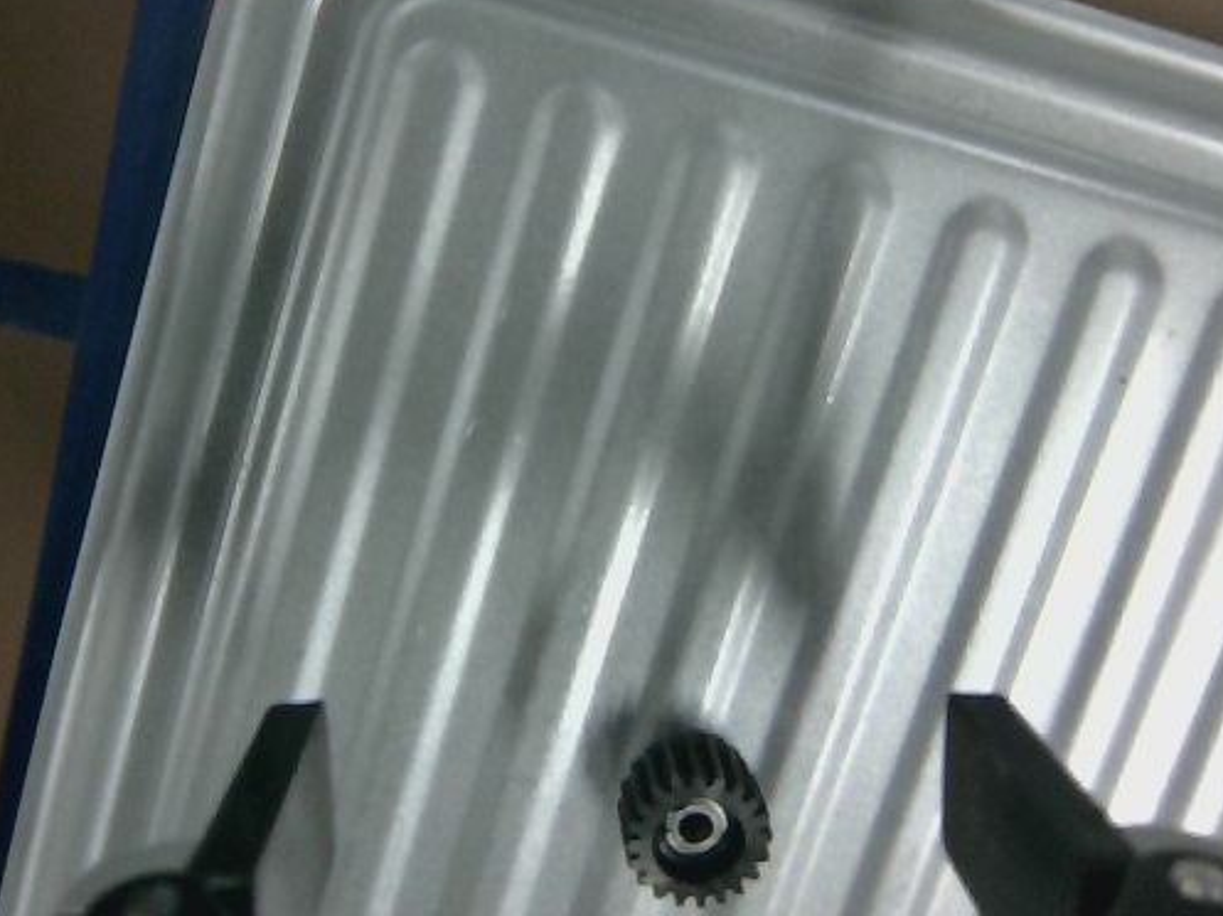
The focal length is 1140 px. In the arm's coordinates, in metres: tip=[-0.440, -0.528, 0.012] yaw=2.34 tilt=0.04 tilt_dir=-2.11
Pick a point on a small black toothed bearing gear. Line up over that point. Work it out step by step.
Small black toothed bearing gear: at (692, 806)
Going straight down, the gripper lands at: (625, 701)
Error right in the picture: about 0.009 m
Error up in the picture: about -0.012 m
Picture right, in the arm's axes = (cos(yaw), sin(yaw)) = (cos(2.34), sin(2.34)) = (-0.696, 0.718)
Picture up, in the arm's axes = (-sin(yaw), cos(yaw)) = (-0.718, -0.696)
Move = error right * picture right + error up * picture up = 0.009 * (-0.696, 0.718) + (-0.012) * (-0.718, -0.696) = (0.002, 0.015) m
Goal = tip + move = (-0.440, -0.528) + (0.002, 0.015) = (-0.438, -0.513) m
Length of the move = sqrt(0.002^2 + 0.015^2) = 0.015 m
Lined up before the move (within 0.02 m)? 0.015 < 0.02, so yes
